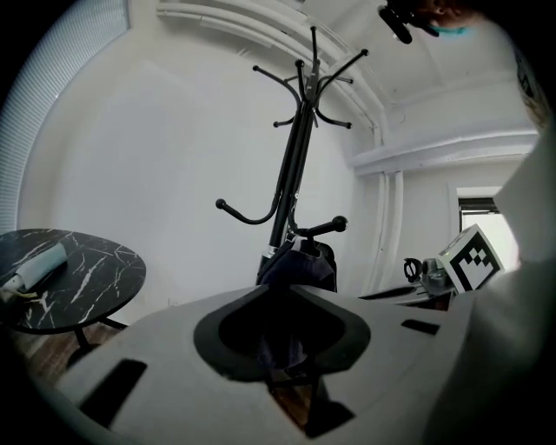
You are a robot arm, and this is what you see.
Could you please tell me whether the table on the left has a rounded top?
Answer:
Yes, it does.
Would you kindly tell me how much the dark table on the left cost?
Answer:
Sorry, the photo can't show its price.
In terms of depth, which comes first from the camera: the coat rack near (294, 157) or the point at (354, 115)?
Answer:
coat rack near (294, 157)
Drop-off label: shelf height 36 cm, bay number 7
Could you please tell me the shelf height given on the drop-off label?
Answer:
36 cm
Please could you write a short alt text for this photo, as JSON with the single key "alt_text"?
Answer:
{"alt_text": "Wide-angle view of a white-walled room with a black coat rack, a dark marbled table and a box with a black-and-white pattern."}
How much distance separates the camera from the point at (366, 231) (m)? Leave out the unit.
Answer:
1.39
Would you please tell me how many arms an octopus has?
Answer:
Eight arms.
